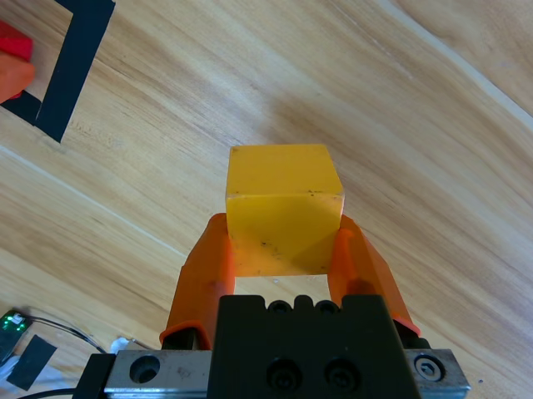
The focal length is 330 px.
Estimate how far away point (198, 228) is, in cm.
24.8
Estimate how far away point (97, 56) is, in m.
0.202
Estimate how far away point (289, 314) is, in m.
0.076
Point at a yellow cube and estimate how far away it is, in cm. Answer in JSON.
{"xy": [284, 191], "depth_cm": 11.7}
